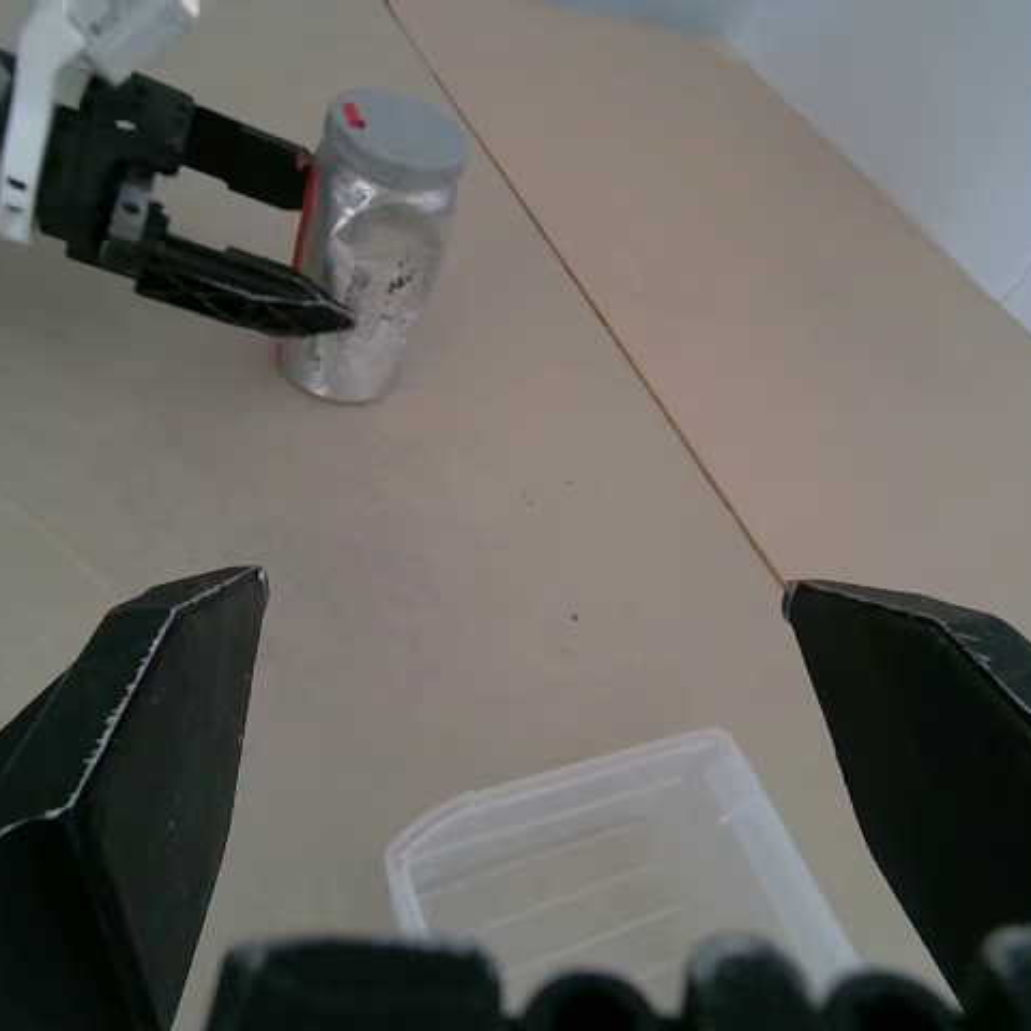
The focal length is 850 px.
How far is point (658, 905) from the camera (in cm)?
25.1
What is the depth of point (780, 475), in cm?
42.3
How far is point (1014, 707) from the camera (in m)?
0.066
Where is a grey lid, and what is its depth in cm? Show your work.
Position in the image: (404, 144)
Edges: (329, 113), (463, 166)
Apparent size = √((463 - 329)² + (166 - 113)²) = 144 px
True size ≈ 4.7 cm
Depth = focal length · true size / apparent size = 850 · 4.7 / 144 = 27.7 cm
